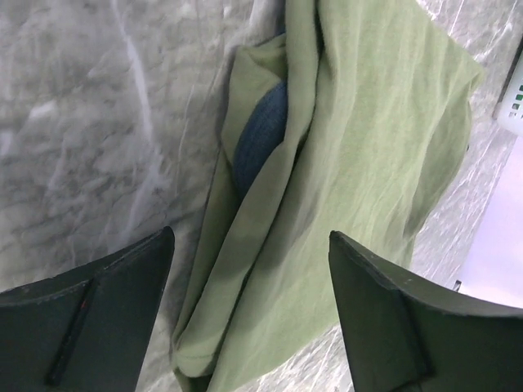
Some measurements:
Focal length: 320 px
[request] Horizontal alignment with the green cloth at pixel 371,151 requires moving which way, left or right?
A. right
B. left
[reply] A
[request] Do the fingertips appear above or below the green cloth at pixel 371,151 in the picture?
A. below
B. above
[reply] A
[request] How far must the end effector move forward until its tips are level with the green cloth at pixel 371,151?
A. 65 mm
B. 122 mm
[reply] A
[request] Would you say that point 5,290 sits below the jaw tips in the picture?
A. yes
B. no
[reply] A
